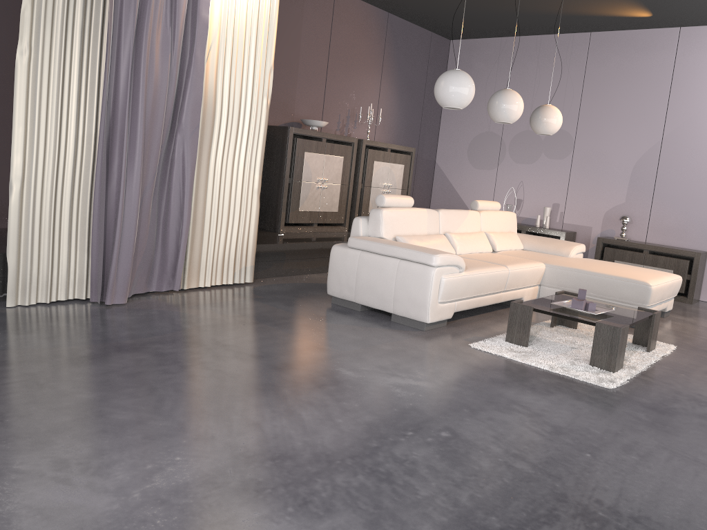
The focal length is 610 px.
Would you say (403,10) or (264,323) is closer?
(264,323)

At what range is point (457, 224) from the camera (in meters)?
5.44

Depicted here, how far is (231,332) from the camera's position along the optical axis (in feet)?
11.8

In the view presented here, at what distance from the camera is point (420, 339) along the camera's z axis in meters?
3.90

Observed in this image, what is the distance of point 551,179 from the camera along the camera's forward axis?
7833 millimetres

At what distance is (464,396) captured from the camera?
9.68 feet

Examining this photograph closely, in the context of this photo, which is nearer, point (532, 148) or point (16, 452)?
point (16, 452)

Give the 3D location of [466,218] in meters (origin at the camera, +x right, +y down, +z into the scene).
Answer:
(1.03, -0.15, 5.57)

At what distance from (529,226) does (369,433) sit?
5.68 meters

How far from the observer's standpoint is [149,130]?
3.93m

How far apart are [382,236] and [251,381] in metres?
2.04

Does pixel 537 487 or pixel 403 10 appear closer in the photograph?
pixel 537 487

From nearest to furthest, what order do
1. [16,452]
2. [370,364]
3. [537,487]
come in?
[16,452] → [537,487] → [370,364]

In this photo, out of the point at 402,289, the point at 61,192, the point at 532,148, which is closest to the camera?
the point at 61,192

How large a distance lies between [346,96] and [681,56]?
3.81m

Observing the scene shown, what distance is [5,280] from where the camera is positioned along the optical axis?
146 inches

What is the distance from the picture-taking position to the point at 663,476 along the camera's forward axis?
232 centimetres

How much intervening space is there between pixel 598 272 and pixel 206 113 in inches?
134

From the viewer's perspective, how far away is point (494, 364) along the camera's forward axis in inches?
139

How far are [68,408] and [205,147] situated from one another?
249 cm

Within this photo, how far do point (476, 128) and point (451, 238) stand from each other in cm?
371

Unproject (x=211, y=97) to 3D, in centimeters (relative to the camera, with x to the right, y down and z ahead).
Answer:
(-103, -100, 444)

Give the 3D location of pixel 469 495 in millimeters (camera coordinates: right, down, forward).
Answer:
(383, 863, 2027)
